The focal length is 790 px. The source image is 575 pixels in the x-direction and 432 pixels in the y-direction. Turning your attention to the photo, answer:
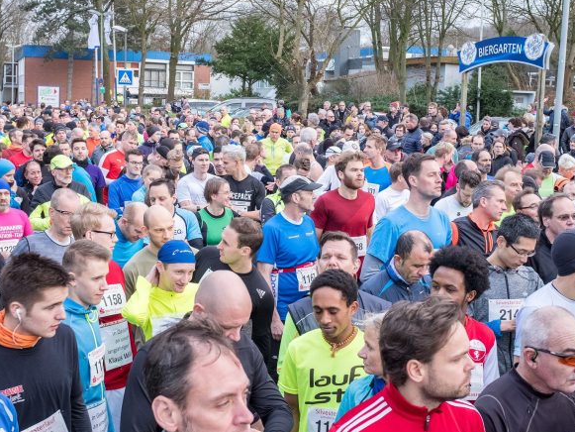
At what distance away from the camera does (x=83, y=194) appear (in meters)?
8.64

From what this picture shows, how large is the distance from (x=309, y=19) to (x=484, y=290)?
99.4 ft

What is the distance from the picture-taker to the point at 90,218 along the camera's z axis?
5632mm

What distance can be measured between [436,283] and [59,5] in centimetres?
5862

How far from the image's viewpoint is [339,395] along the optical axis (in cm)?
411

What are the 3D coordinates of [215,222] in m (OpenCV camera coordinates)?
(-0.70, 0.06, 7.62)

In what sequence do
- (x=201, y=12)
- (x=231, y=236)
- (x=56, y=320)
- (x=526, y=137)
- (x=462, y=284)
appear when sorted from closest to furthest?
1. (x=56, y=320)
2. (x=462, y=284)
3. (x=231, y=236)
4. (x=526, y=137)
5. (x=201, y=12)

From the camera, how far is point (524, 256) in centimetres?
528

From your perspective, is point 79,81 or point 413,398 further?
point 79,81

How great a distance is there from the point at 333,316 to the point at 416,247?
1100 millimetres

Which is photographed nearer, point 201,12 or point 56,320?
point 56,320

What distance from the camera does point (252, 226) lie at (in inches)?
224

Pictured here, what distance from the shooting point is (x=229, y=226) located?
5736 millimetres

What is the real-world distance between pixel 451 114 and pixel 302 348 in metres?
23.3

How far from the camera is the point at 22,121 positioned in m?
14.8

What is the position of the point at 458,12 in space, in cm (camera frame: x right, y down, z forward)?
(892, -1061, 4112)

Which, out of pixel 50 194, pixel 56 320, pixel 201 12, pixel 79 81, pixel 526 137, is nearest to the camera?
pixel 56 320

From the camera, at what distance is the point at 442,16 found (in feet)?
128

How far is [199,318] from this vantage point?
10.1 feet

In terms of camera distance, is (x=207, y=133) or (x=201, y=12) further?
(x=201, y=12)

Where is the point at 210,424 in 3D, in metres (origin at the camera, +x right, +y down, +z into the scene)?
(-0.23, 0.61, 2.32)

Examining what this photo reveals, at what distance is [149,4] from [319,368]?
38.6 meters

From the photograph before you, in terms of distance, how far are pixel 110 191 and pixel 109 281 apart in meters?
4.60
